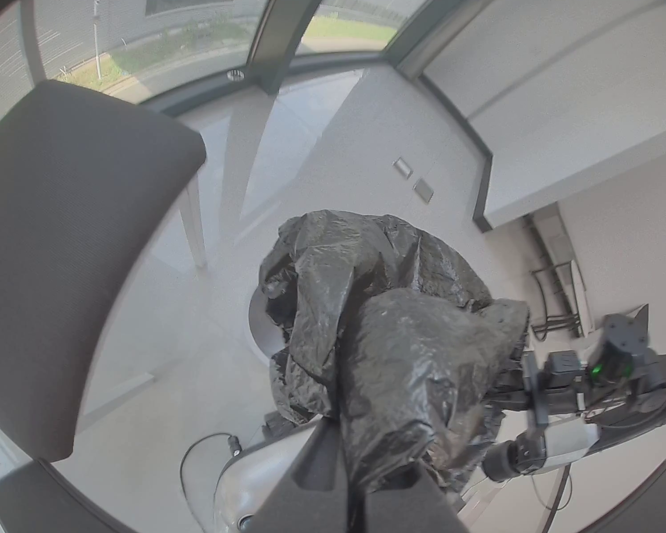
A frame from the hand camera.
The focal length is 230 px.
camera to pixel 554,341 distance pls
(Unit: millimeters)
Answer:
The depth is 1660 millimeters.
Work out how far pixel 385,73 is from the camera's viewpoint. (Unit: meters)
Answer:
Somewhere near 1.498 meters.
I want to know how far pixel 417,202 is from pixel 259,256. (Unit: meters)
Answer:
0.829 meters
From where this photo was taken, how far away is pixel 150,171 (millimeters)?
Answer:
Its depth is about 196 millimeters.
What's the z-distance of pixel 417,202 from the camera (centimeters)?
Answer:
That's 110.4 centimeters.
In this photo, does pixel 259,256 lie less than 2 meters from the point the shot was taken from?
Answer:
yes
